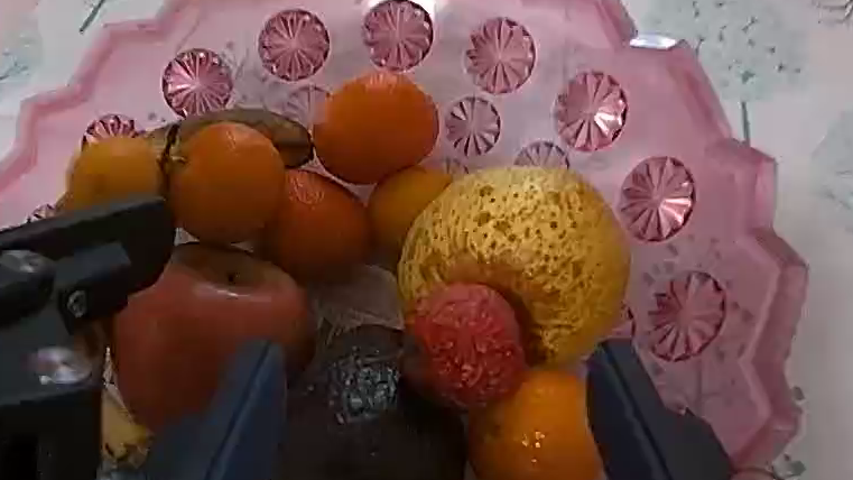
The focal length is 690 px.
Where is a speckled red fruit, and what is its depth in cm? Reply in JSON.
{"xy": [466, 351], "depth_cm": 16.7}
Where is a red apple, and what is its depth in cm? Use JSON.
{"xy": [211, 301], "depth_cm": 19.3}
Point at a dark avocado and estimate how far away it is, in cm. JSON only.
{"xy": [373, 458], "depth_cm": 16.6}
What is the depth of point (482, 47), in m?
0.269
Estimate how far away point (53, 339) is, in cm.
7.5
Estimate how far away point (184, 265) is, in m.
0.201
